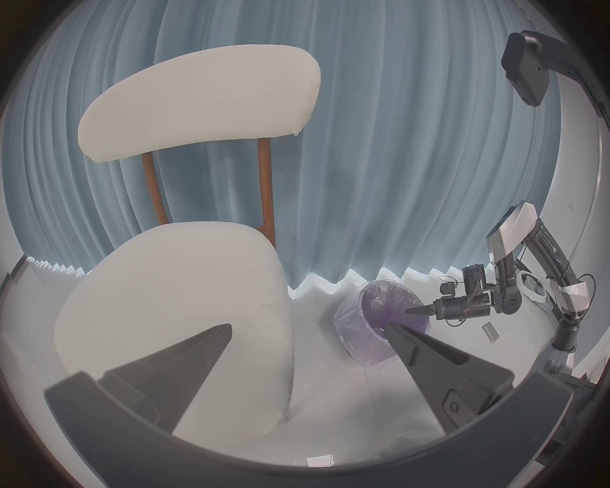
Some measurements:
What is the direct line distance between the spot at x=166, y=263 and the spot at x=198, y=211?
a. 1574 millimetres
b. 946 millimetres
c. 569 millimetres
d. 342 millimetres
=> d.
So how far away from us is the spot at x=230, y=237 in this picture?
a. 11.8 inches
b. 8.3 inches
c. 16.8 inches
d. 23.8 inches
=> a.
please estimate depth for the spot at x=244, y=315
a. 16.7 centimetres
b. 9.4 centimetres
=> a.
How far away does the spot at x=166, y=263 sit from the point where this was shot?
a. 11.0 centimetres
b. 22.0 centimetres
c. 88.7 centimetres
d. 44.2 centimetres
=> b.
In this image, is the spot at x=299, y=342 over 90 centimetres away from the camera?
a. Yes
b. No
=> b.
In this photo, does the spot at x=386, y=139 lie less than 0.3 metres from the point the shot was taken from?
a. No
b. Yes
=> a.
